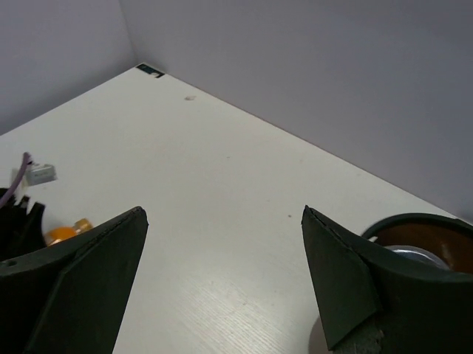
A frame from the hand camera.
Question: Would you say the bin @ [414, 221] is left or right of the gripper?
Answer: right

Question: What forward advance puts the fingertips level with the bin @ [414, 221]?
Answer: approx. 0.083 m

